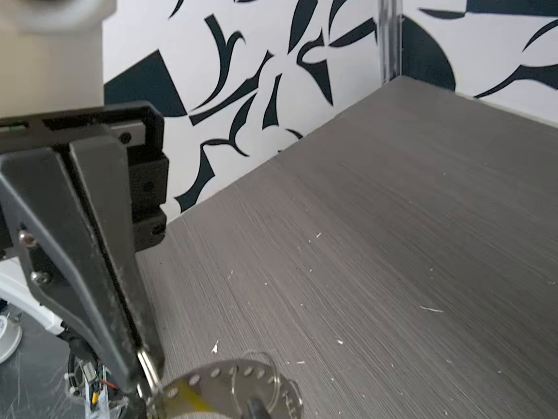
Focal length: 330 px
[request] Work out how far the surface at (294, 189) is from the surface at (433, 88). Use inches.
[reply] 13.8 inches
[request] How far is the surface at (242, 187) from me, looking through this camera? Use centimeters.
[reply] 71.7 centimeters
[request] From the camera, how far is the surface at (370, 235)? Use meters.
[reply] 0.560 meters
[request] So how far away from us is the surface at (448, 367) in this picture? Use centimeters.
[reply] 41.6 centimeters
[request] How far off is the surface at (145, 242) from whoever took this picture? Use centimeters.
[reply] 15.7 centimeters
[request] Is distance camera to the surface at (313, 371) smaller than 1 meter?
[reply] yes
